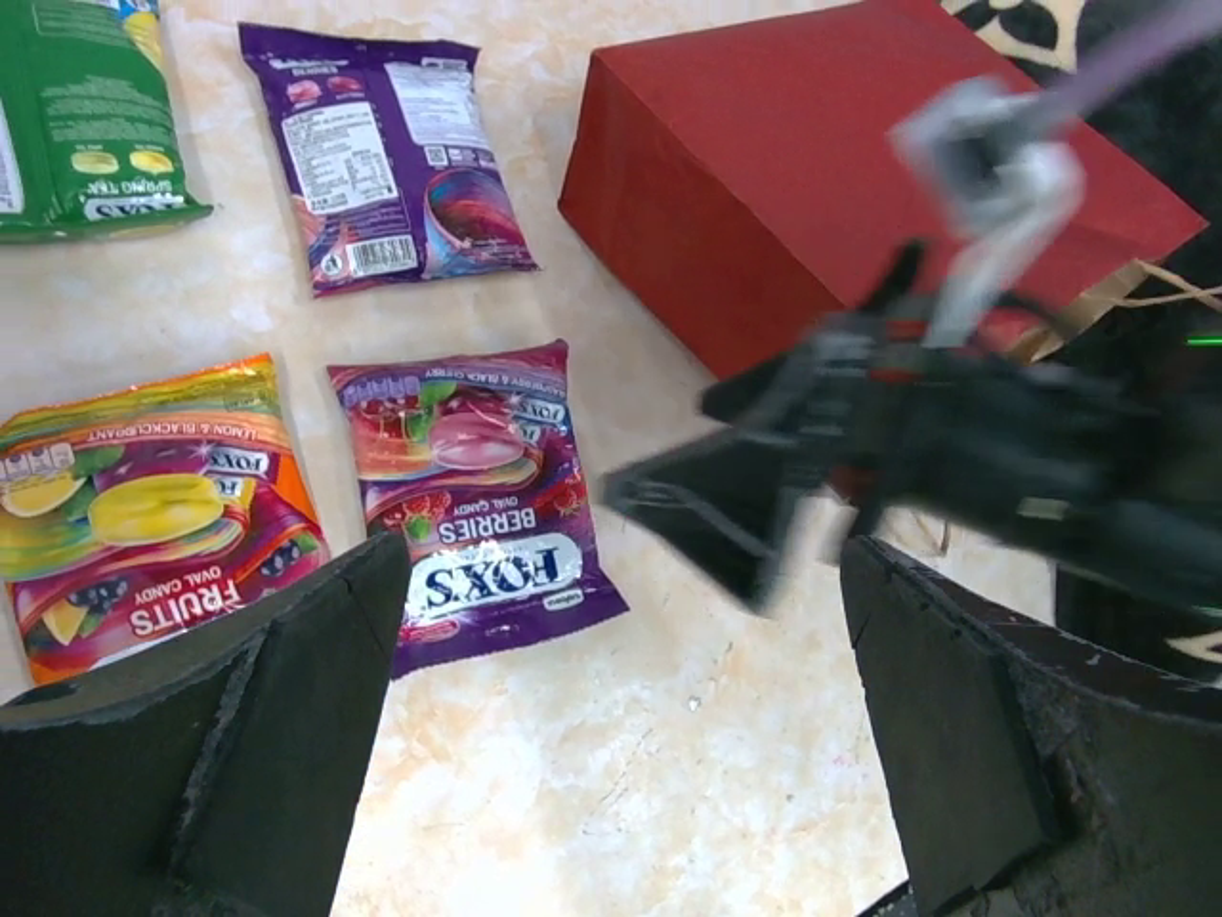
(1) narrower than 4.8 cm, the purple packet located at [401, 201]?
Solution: no
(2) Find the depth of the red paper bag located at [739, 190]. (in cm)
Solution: approx. 36.9 cm
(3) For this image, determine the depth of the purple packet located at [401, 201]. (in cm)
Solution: approx. 41.5 cm
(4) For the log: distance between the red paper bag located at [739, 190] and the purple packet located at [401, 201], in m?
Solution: approx. 0.187 m
